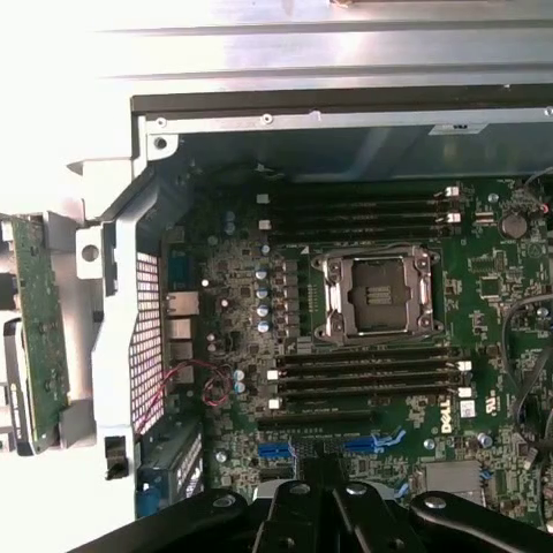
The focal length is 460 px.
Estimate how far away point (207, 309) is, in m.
0.357
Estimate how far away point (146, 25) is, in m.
0.387
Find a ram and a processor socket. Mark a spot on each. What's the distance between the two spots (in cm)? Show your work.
Ram: pixel (372, 357), depth ≈ 35.8 cm
Processor socket: pixel (375, 294), depth ≈ 36.0 cm
Gap across the image ≈ 5.0 cm
Depth gap = 36.0 − 35.8 = 0.2 cm
Straight-line distance = √(gap across the image² + depth gap²) = √(5.0² + 0.2²) = 5.0 cm
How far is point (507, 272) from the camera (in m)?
0.366
